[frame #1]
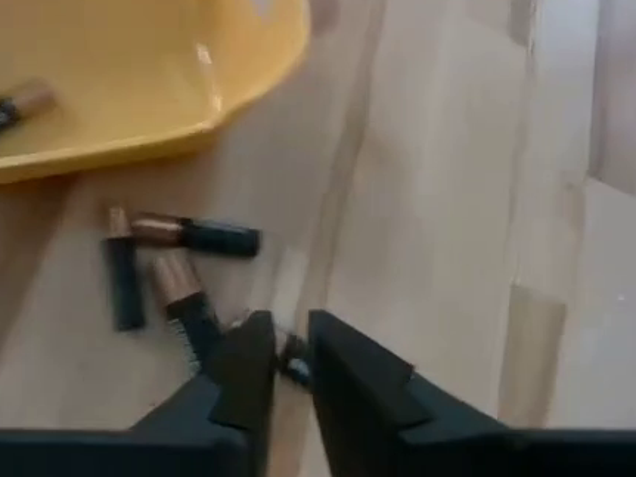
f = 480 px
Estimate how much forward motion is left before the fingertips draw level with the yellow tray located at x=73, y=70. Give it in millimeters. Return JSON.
{"result_mm": 89}

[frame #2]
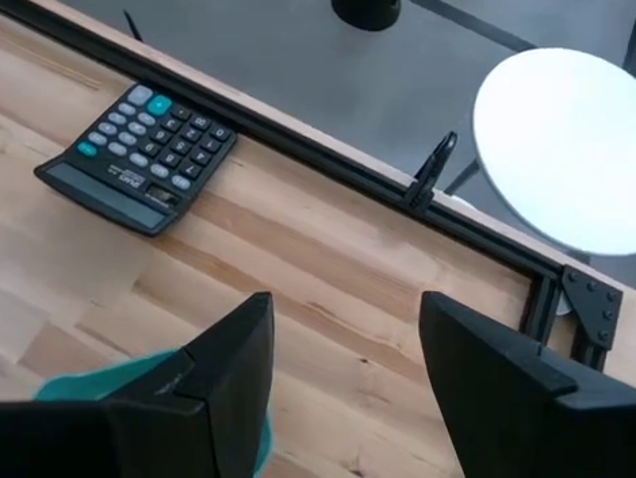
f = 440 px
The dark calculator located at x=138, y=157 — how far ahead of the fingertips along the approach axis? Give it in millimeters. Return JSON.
{"result_mm": 296}

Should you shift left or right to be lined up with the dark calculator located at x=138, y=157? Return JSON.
{"result": "left"}

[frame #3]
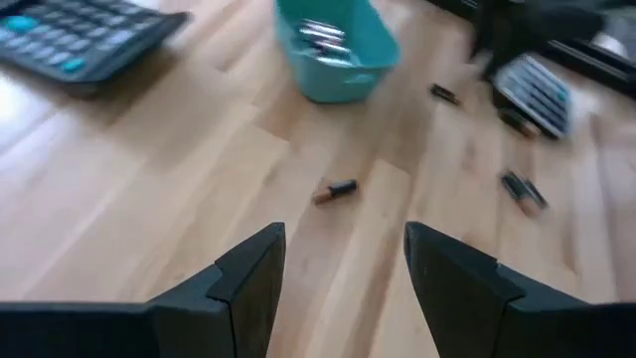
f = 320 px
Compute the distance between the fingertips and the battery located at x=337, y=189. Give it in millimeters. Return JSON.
{"result_mm": 176}

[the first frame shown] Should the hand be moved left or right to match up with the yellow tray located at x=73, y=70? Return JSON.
{"result": "left"}

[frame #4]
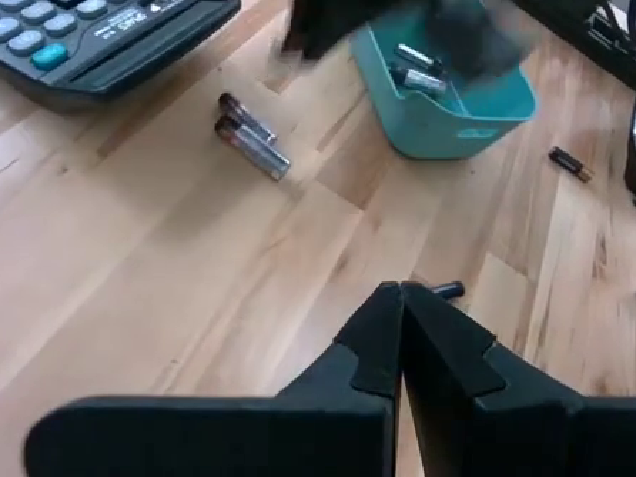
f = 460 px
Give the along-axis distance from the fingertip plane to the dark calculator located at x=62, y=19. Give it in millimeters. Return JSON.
{"result_mm": 166}

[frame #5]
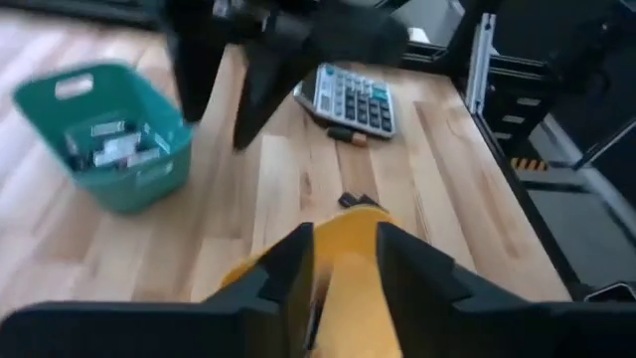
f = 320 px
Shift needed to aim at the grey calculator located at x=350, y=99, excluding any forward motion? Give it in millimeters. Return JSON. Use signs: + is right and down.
{"right_mm": 28, "down_mm": -13}

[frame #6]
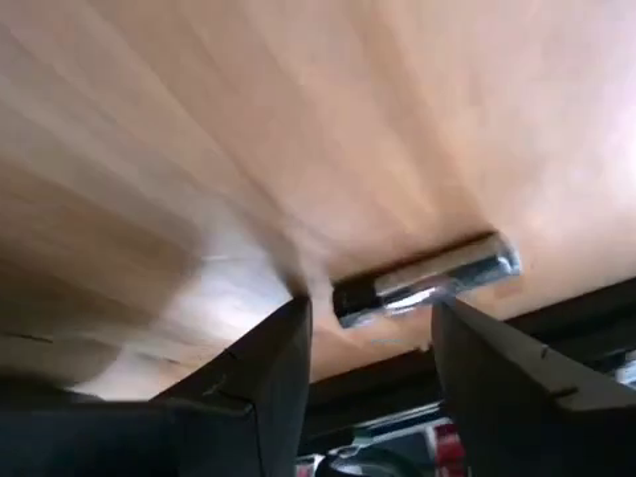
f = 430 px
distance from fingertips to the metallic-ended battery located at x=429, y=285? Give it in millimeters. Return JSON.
{"result_mm": 15}

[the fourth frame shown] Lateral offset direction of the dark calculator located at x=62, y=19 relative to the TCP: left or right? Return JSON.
{"result": "left"}

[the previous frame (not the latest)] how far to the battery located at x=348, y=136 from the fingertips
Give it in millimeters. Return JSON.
{"result_mm": 301}

